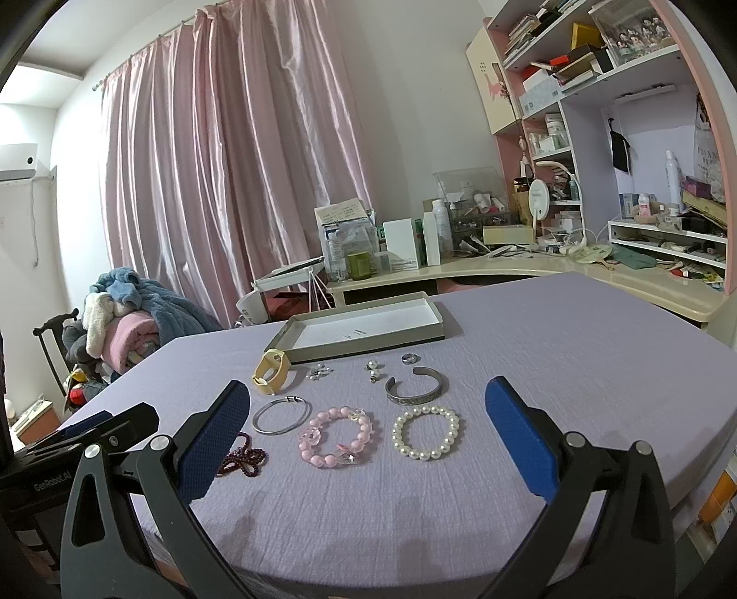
Q1. Tell me the distance from the camera to the spot at pixel x=225, y=120.
A1. 1.079 m

Q2. Work out how far the spot at pixel x=331, y=218 is from the camera's viewpoint.
A2. 1.102 m

Q3. Okay, the spot at pixel x=484, y=353 versus the spot at pixel x=257, y=124: which one's closer to the camera?
A3. the spot at pixel x=484, y=353

Q4. Give the 3D distance separating the spot at pixel x=331, y=218 and the spot at pixel x=257, y=124.
A4. 0.618 m

Q5. In this picture, how far from the camera is the spot at pixel x=351, y=203?
A5. 1.132 m

Q6. How far apart, point to point, are the spot at pixel x=372, y=171 and the spot at pixel x=225, y=120?
A6. 0.802 m

